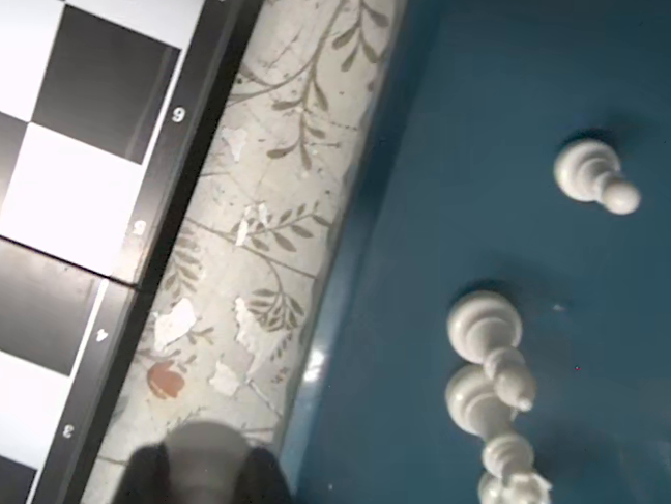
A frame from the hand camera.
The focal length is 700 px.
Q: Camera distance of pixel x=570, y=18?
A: 187mm
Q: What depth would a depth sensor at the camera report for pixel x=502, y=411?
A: 222mm
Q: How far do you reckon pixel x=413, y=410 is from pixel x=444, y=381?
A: 13mm
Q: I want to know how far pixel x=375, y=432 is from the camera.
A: 234mm
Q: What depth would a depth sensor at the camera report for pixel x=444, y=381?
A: 229mm
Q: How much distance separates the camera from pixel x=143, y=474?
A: 90mm
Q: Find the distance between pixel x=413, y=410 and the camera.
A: 232mm
